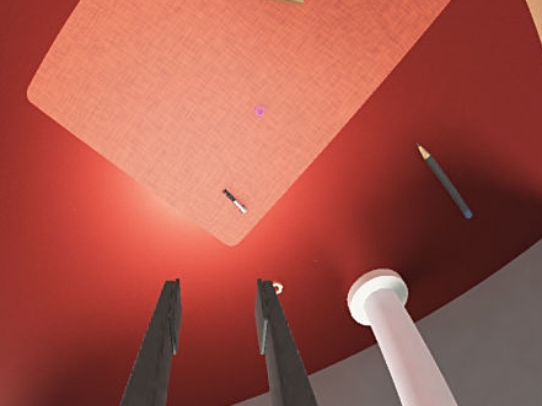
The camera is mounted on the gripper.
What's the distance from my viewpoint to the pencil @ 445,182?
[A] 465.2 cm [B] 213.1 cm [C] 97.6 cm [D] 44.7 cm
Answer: [D] 44.7 cm
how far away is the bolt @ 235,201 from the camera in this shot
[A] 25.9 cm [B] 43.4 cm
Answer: [B] 43.4 cm
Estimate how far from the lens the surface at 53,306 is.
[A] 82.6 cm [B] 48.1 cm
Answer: [B] 48.1 cm
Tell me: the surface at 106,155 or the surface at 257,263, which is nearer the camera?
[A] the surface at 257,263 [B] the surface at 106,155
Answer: [B] the surface at 106,155
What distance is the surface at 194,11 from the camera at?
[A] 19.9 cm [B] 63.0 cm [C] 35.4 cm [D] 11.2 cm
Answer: [C] 35.4 cm
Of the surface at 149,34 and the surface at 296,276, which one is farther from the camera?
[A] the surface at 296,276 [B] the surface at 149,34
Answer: [A] the surface at 296,276
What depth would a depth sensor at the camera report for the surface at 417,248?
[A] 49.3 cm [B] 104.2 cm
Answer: [A] 49.3 cm
